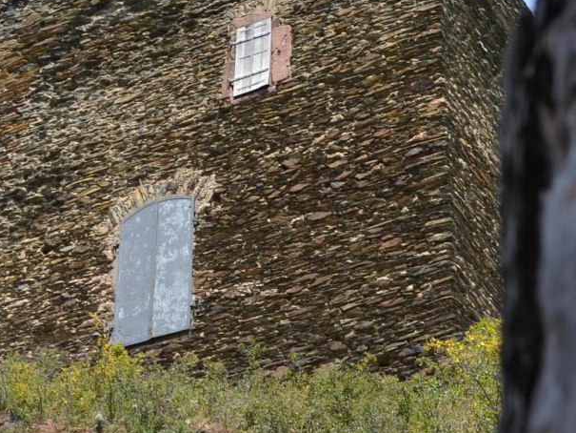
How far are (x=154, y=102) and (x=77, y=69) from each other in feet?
4.40

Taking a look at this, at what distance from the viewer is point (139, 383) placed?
12.1 m

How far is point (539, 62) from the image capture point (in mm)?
1144

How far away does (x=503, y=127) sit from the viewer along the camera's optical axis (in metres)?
1.20

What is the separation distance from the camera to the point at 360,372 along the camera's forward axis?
12412mm

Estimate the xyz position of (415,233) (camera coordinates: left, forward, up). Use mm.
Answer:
(-1007, 13162, -130)

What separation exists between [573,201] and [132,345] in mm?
13331

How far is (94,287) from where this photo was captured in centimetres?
1490

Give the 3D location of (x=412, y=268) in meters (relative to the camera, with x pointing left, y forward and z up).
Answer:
(-0.97, 12.98, -0.40)

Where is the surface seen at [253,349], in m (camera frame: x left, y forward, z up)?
(0.28, 13.32, -1.06)

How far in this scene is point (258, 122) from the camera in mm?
14913

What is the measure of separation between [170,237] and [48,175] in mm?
1979

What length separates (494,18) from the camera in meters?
15.9

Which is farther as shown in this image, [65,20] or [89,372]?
[65,20]

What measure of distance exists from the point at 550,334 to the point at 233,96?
46.9 feet

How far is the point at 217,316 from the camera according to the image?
45.6 feet

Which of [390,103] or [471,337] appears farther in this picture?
[390,103]

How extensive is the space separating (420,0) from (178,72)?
2.62 metres

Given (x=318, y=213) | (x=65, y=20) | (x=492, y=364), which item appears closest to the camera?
(x=492, y=364)

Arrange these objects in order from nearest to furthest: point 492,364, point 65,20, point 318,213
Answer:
point 492,364, point 318,213, point 65,20

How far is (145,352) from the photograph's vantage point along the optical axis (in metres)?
14.1

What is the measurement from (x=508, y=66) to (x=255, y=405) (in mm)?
10497

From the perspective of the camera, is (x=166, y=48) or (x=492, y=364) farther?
(x=166, y=48)
